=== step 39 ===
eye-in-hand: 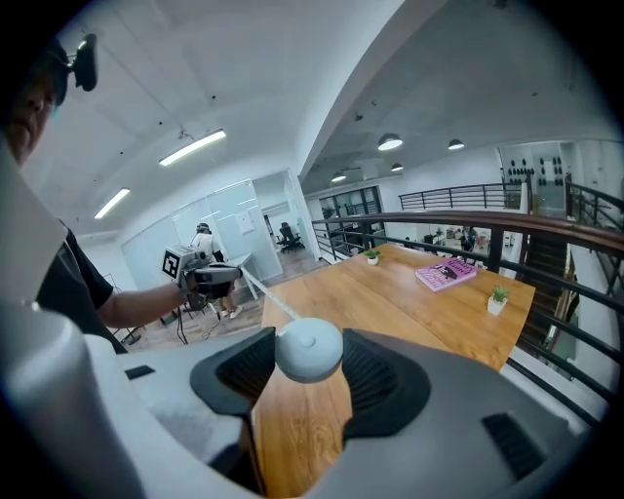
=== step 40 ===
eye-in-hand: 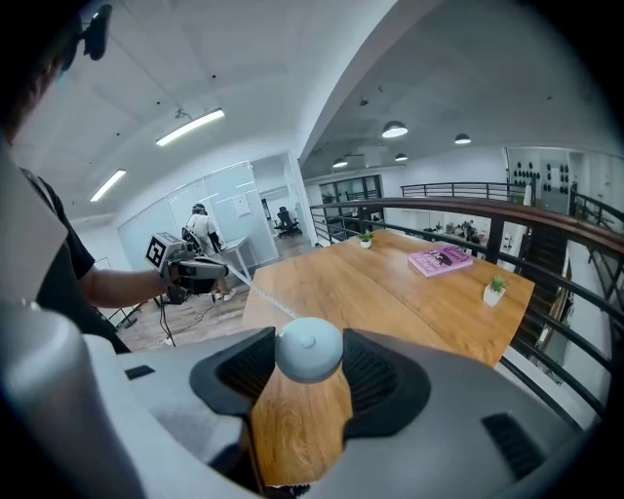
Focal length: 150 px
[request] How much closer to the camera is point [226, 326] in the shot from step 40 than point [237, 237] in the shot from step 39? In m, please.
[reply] 1.42 m
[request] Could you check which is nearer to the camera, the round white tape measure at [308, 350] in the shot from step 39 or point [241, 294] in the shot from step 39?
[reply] The round white tape measure at [308, 350] in the shot from step 39
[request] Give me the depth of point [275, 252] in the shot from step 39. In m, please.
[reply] 3.40 m
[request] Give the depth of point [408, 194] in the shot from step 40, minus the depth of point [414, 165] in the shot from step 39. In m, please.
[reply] 1.31 m
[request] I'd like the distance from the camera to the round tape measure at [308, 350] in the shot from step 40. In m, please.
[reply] 0.09 m
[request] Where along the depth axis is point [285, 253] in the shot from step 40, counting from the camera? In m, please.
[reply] 3.73 m
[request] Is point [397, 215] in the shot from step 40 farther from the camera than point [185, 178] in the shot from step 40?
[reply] Yes
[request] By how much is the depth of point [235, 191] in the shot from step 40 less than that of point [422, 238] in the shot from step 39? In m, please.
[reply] 3.77 m
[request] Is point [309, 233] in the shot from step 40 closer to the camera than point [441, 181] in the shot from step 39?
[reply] Yes
